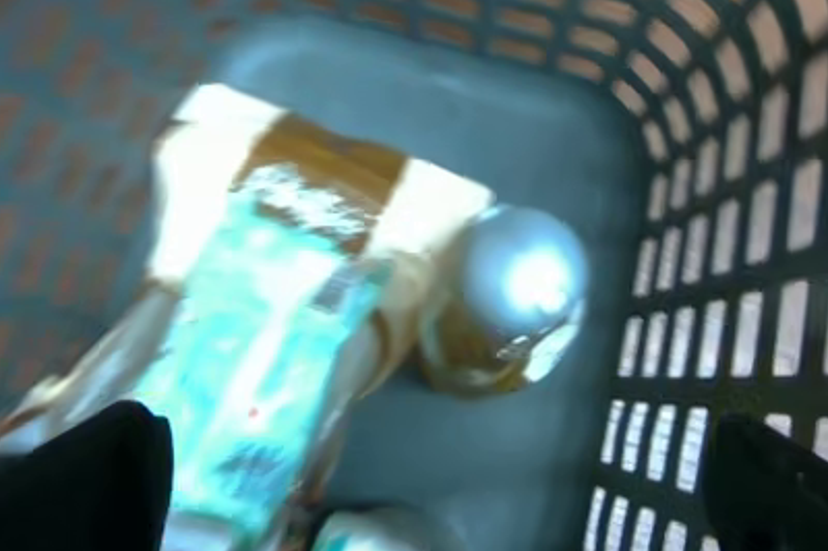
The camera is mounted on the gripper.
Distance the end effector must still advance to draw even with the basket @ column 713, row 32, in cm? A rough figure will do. Around 19 cm
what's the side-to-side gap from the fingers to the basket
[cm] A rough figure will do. Right by 11 cm
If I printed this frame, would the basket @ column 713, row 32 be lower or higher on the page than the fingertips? Higher
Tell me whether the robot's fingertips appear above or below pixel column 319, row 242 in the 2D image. Below
